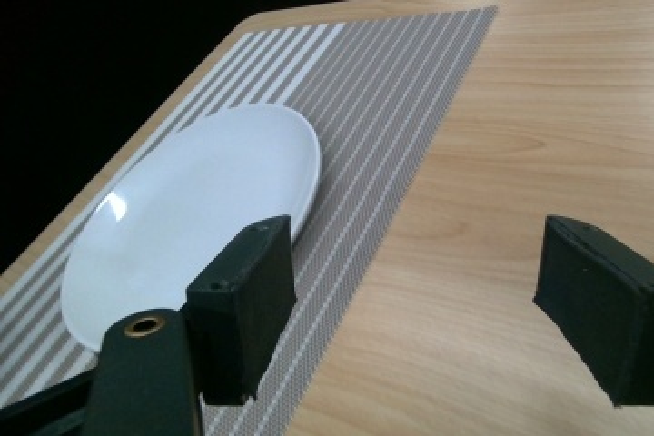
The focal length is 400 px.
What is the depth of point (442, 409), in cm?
15.8
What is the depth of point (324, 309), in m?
0.205
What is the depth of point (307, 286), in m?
0.217
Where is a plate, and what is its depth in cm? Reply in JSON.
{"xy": [227, 175], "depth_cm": 30.5}
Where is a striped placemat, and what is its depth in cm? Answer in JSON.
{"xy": [367, 75], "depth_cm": 31.7}
